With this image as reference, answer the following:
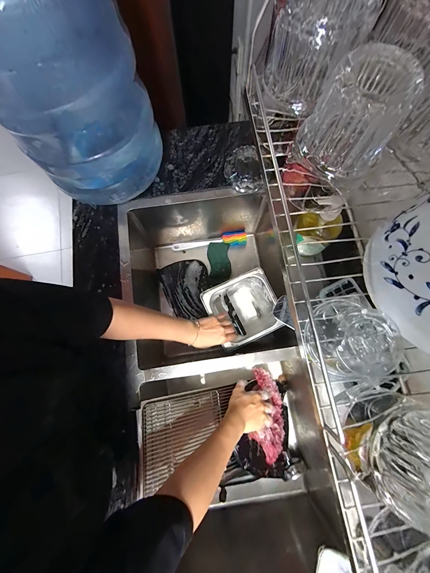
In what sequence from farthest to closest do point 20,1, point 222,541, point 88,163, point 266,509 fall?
1. point 266,509
2. point 222,541
3. point 88,163
4. point 20,1

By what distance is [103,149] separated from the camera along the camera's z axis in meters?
0.384

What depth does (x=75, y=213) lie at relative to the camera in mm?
536

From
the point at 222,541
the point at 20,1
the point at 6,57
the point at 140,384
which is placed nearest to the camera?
the point at 20,1

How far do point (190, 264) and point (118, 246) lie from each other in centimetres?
26.9

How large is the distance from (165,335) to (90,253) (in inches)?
10.43

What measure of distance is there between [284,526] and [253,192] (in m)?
0.827

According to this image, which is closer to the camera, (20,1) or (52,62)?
(20,1)

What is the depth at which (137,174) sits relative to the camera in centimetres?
47.0

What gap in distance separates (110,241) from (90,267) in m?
0.075

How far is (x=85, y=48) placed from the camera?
26.8cm

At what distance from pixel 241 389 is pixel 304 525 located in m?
0.360

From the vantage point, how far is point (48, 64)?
10.21 inches

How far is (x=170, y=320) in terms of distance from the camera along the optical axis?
0.443m

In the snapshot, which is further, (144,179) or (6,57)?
(144,179)

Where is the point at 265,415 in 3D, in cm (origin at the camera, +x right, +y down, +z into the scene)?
(11.7, 29.9, 52.4)

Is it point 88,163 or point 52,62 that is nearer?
point 52,62

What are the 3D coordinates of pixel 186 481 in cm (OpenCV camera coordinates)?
(-4.4, 29.7, 34.5)

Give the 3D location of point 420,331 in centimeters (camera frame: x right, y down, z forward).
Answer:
(16.5, 3.6, 18.2)

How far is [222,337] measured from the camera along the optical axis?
518 millimetres

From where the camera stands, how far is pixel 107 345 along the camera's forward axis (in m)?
0.425

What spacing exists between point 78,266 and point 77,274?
0.020 m

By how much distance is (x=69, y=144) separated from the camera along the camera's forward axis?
0.357 m
